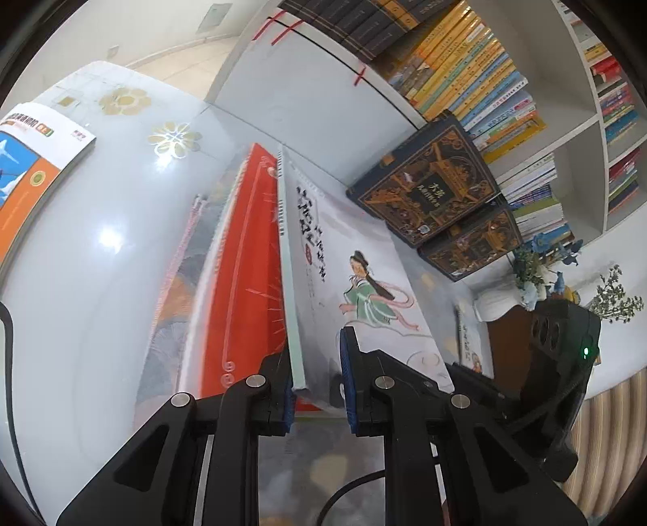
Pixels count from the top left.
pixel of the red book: (x=243, y=283)
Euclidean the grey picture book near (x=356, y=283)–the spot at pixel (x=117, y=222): 221 mm
